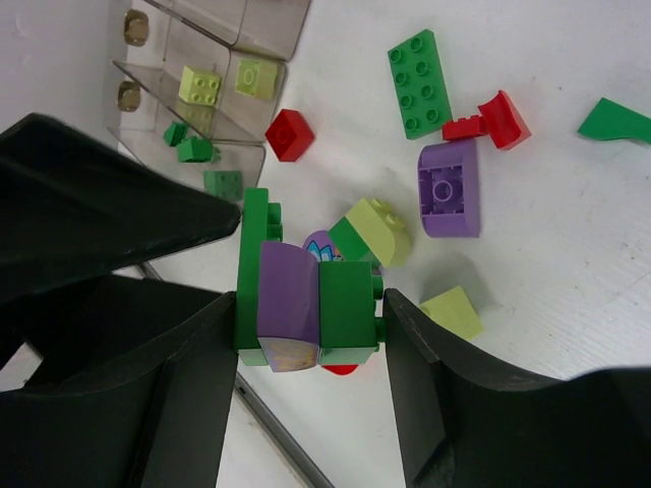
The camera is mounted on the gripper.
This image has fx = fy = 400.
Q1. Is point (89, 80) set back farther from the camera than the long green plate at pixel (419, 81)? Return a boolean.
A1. true

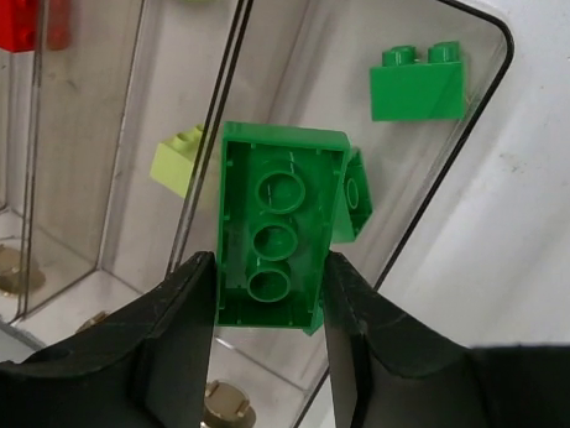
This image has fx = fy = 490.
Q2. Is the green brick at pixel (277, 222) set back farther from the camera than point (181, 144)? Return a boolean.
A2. false

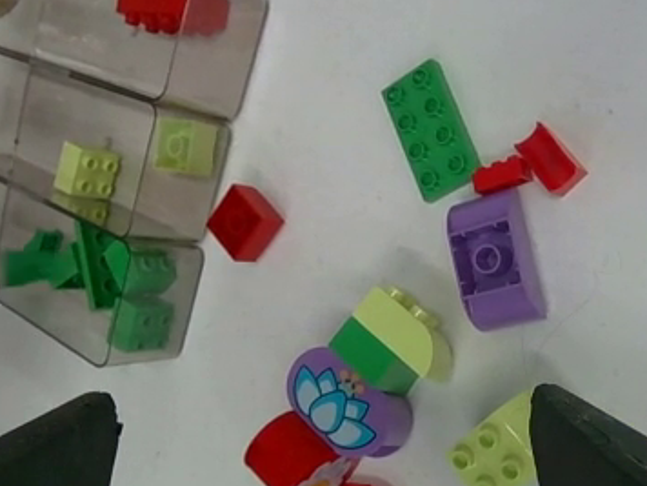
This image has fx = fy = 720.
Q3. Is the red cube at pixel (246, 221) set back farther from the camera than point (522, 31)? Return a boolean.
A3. true

